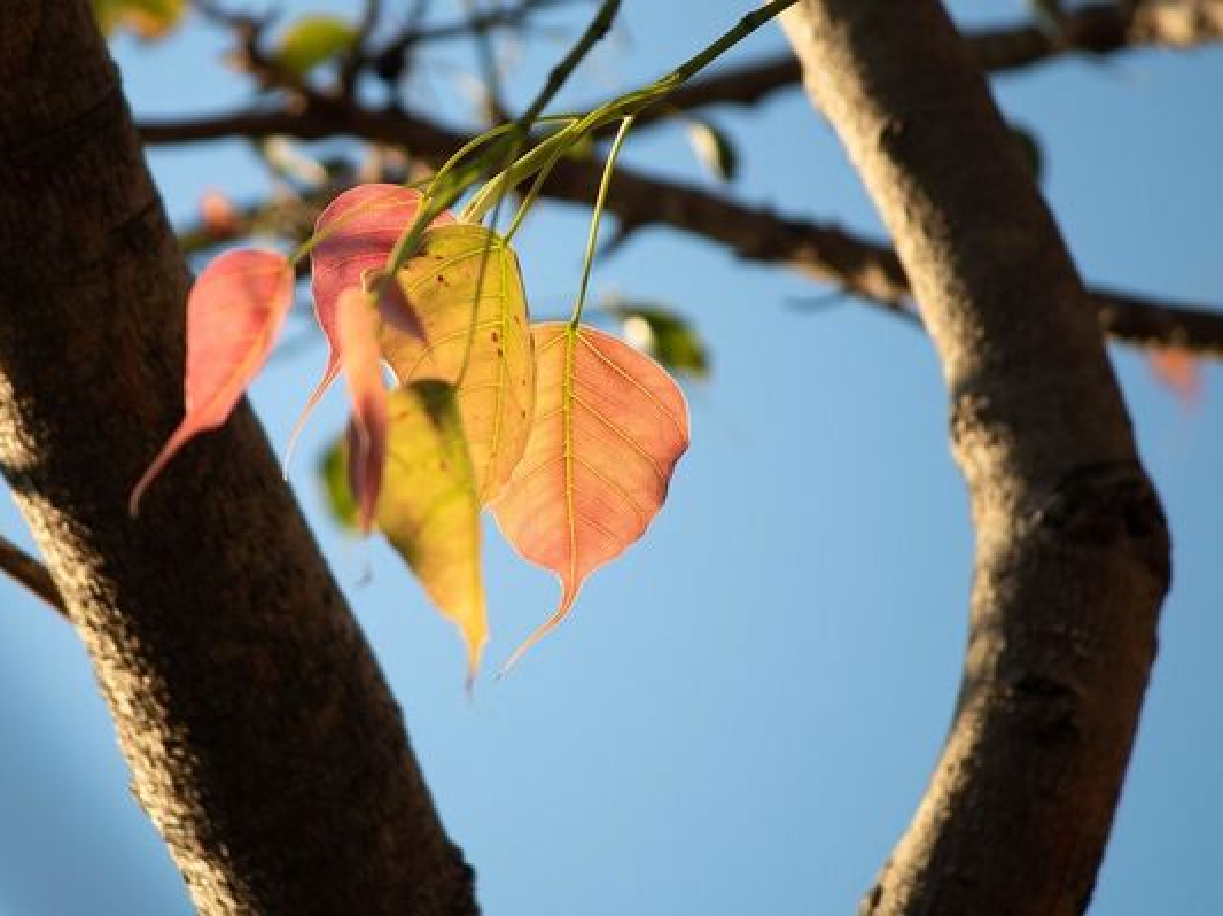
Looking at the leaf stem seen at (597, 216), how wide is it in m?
Looks like 0.002 meters.

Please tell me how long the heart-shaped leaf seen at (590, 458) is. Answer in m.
Roughly 0.116 meters.

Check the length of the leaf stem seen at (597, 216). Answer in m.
It's about 0.070 meters long.

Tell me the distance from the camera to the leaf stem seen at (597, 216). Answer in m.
Approximately 0.926 meters.

